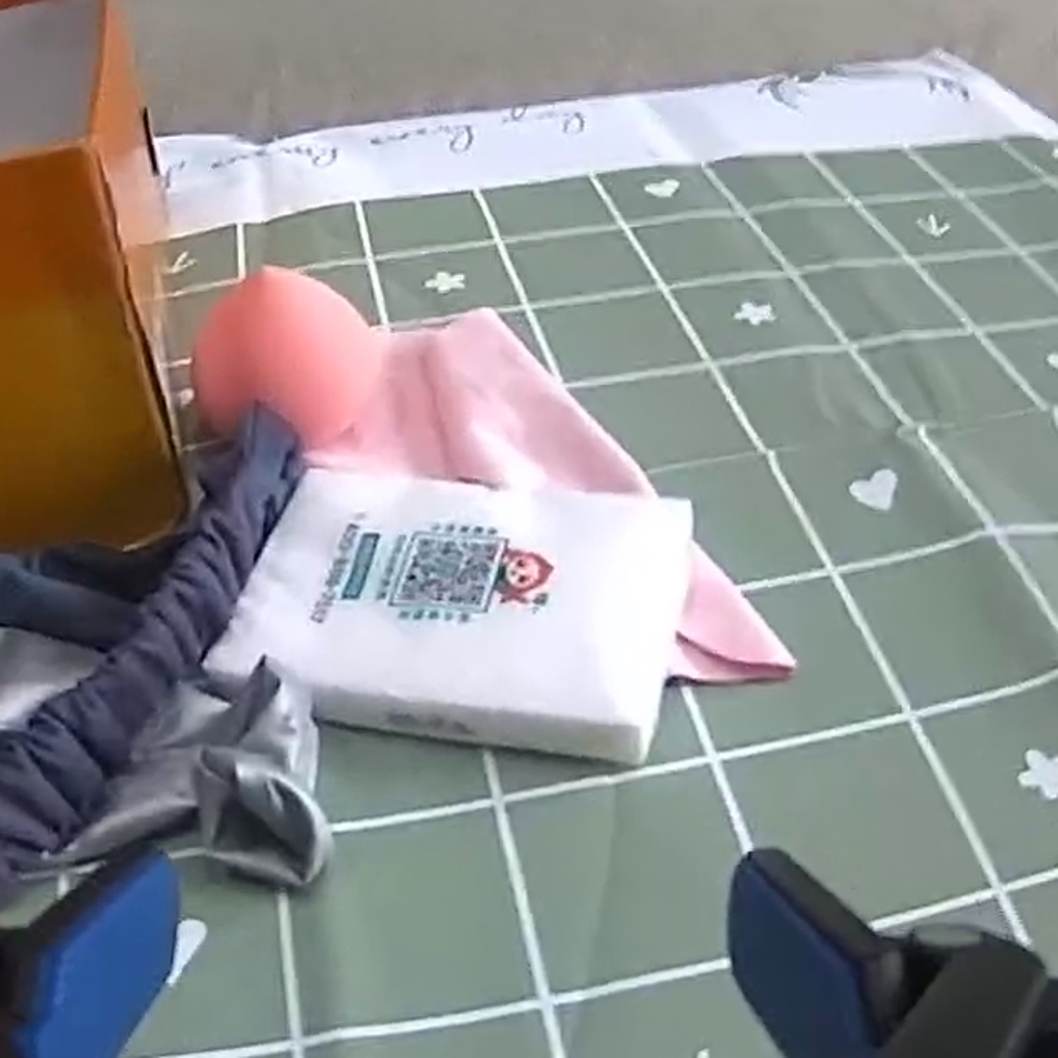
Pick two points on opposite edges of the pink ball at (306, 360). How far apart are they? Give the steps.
True size ≈ 5.1 cm
Opposite edges: (195, 341), (379, 373)
Apparent size = √((379 − 195)² + (373 − 341)²) = 187 px
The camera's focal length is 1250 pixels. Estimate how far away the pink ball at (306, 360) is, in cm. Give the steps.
Distance = focal length × true size ÷ apparent size = 1250 × 5.1 ÷ 187 = 34.1 cm
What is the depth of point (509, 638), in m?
0.262
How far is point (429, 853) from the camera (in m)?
0.246
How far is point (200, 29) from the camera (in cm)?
65.1
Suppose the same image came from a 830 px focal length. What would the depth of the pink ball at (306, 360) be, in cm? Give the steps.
Distance = focal length × true size ÷ apparent size = 830 × 5.1 ÷ 187 = 22.6 cm
